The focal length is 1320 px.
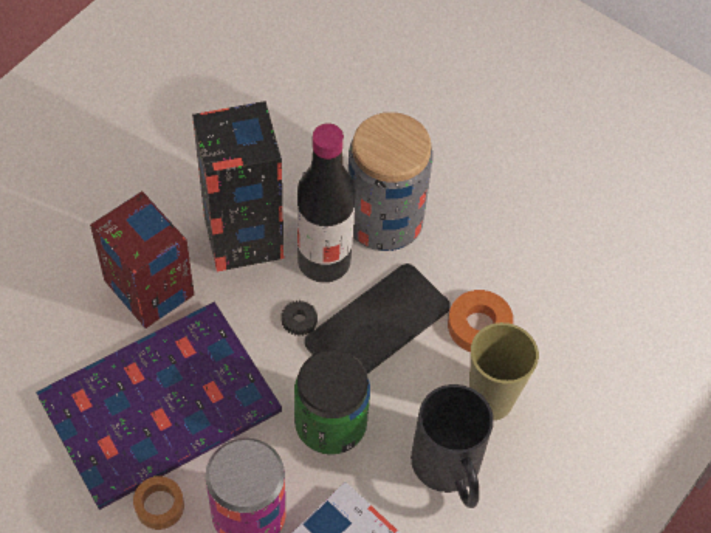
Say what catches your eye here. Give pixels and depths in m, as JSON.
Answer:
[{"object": "cup", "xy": [502, 361], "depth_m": 1.366}, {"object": "mug", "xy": [457, 429], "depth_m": 1.368}, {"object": "box", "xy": [240, 185], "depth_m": 1.328}]

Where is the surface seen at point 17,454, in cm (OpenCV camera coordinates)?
(-34.5, 19.2, 134.1)

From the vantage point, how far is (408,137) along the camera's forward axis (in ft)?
4.522

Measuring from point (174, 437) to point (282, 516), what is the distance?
0.478 feet

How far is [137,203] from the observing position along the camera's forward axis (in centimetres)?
136.3

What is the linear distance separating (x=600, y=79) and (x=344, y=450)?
583 millimetres

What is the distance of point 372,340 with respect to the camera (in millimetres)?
1415

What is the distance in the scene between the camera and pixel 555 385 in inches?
55.30

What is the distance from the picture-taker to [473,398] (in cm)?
129.5

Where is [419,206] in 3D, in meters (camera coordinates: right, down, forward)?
(0.068, -0.064, 1.425)

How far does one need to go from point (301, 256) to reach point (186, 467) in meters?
0.261

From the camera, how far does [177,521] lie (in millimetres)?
1311

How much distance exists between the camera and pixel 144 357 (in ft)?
4.558

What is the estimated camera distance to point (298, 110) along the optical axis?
1.578 meters

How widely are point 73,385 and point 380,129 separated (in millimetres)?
416
